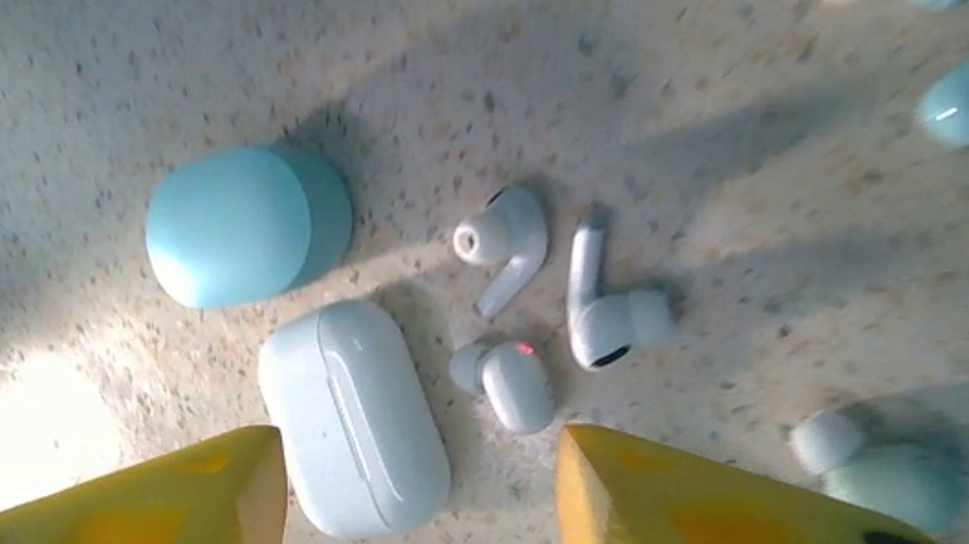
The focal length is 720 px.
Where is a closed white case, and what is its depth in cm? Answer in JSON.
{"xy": [358, 418], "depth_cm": 17.4}
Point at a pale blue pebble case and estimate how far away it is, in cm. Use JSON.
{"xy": [248, 226], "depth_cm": 18.2}
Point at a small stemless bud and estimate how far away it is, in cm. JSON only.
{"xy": [513, 385], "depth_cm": 16.2}
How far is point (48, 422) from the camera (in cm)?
27.0
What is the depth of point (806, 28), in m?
0.142
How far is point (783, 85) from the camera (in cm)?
14.5
